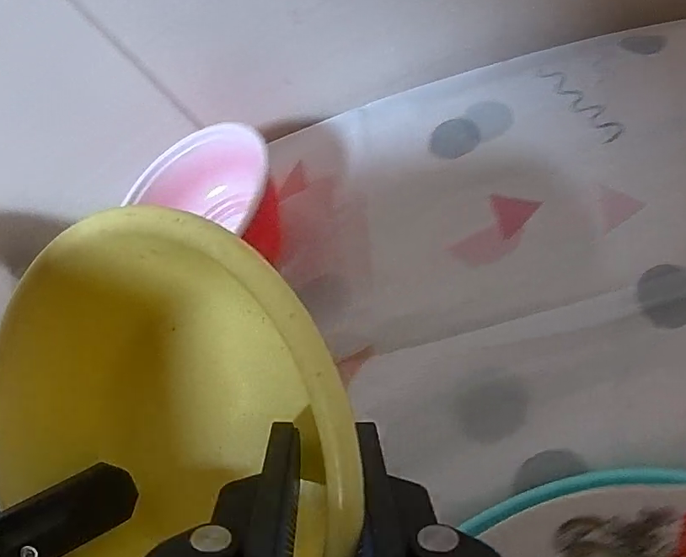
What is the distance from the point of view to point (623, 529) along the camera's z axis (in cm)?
12.5

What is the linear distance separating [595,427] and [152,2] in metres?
0.284

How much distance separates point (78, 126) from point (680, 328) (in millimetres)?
355

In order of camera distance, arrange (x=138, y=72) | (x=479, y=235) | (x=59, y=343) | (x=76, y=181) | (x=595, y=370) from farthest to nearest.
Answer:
(x=76, y=181) > (x=138, y=72) > (x=479, y=235) > (x=595, y=370) > (x=59, y=343)

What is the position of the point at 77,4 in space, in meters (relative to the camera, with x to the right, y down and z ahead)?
(-0.143, -0.152, 0.228)

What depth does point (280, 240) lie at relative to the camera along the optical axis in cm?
27.1

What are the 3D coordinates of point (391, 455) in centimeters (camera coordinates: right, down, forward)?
(2.0, 7.1, 20.0)

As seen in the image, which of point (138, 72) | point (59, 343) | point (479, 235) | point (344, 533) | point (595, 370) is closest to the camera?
point (344, 533)

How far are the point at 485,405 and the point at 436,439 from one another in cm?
2.3

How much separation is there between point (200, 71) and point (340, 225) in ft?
0.406

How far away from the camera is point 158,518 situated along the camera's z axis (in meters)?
0.149

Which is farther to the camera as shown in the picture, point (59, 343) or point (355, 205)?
point (355, 205)

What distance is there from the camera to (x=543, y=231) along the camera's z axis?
214 mm

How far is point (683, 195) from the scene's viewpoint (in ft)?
0.621

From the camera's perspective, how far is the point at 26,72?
26.3 cm

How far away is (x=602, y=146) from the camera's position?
0.718ft

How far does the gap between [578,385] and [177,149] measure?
0.238 metres

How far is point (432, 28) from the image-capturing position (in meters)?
0.247

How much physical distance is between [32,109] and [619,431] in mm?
369

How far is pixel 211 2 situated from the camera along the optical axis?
0.237 metres

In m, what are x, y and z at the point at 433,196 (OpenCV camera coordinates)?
(0.044, -0.039, 0.246)

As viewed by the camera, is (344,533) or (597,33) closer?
(344,533)

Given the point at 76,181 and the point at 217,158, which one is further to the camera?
the point at 76,181
